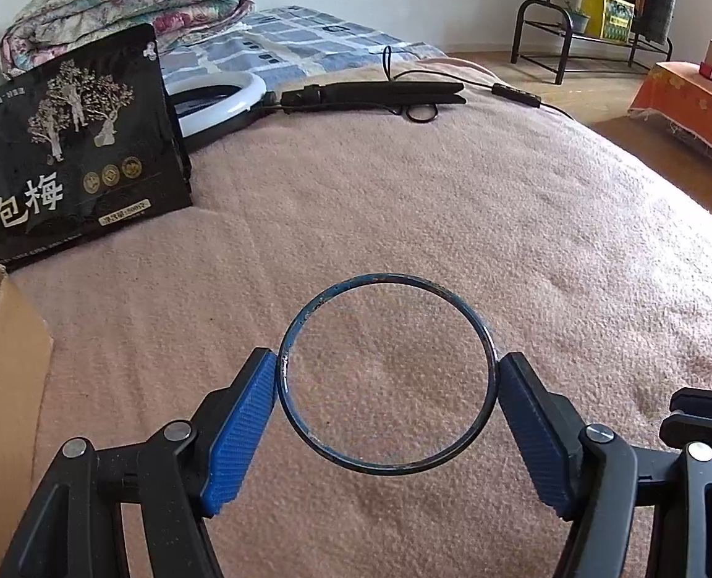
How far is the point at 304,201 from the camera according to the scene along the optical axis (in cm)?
28.3

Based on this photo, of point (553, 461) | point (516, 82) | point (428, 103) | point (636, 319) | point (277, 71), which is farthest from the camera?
point (516, 82)

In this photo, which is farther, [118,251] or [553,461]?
[118,251]

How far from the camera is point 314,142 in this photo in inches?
13.51

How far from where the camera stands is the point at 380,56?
57.5cm

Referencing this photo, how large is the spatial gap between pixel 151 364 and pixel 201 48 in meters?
0.862

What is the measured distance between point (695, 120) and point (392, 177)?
151.6 centimetres

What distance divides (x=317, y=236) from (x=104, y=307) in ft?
0.518

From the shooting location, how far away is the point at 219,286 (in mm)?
228

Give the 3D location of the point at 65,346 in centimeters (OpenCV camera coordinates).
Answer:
(-19.1, 4.2, 19.5)

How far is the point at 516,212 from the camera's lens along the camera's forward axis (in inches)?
10.52

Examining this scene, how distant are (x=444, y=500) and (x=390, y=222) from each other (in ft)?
0.598

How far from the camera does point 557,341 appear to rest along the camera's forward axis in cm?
19.2

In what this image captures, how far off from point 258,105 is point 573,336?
376 mm

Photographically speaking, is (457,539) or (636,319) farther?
(636,319)

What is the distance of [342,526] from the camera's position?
0.139 meters

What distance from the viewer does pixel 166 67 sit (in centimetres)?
64.7

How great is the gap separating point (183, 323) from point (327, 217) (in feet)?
0.409

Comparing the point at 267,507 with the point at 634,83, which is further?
the point at 634,83

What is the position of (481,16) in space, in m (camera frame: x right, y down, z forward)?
(0.634, -1.417, 1.536)

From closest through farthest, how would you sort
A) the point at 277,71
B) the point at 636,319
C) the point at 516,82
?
the point at 636,319
the point at 277,71
the point at 516,82

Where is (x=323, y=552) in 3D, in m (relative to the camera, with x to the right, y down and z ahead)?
(-0.016, 0.110, 0.131)

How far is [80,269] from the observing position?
0.240 metres
